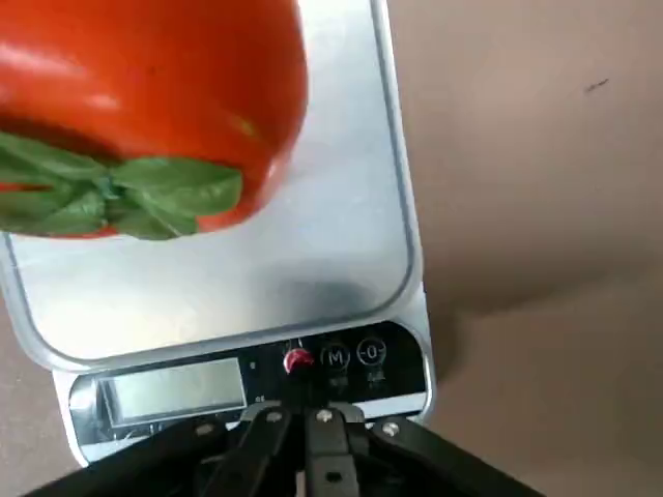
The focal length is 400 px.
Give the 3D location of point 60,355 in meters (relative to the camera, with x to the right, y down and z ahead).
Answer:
(-0.097, 0.036, 0.141)

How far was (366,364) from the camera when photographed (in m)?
0.162

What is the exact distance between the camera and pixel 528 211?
17.5 cm

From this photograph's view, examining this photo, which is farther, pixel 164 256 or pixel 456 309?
pixel 456 309

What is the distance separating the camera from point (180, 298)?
14.2 cm

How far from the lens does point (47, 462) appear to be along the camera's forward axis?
17.8 centimetres

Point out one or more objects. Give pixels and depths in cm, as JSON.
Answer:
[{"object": "red button", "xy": [298, 361], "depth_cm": 14.7}]

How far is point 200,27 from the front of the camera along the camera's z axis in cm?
6.3

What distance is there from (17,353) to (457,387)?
195mm

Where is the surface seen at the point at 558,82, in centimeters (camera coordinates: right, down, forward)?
(9.6, -7.4, 17.0)

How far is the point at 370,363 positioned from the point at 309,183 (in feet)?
0.249

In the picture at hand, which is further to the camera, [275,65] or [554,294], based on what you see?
[554,294]

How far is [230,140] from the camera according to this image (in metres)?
0.073

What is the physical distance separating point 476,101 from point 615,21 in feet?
0.222

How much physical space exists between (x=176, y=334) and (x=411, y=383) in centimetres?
9.4

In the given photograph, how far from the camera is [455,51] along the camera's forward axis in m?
0.167

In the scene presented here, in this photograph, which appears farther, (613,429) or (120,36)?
(613,429)

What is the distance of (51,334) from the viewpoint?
5.51 inches
